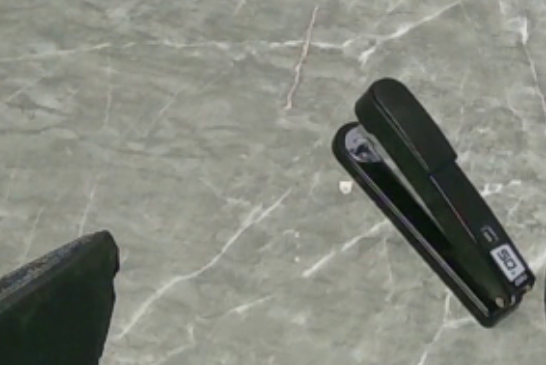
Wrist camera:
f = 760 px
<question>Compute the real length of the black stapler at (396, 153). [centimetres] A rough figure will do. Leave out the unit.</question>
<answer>14</answer>
